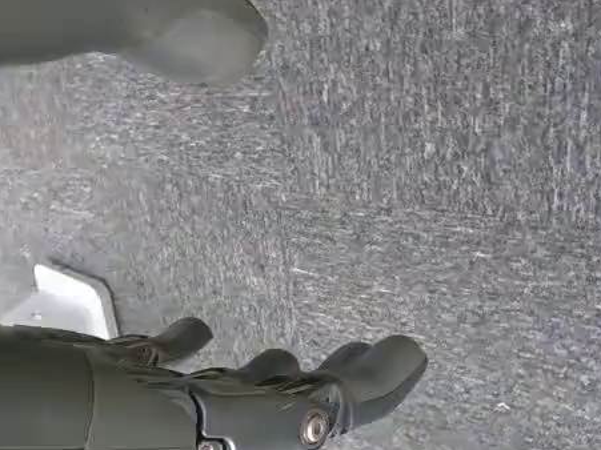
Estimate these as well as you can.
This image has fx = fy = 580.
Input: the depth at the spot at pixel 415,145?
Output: approx. 72.0 centimeters
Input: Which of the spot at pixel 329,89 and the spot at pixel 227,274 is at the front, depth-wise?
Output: the spot at pixel 329,89
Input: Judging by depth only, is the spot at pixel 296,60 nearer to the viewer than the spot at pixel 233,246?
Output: yep
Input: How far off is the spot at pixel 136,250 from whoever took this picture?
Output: approx. 116.9 centimeters
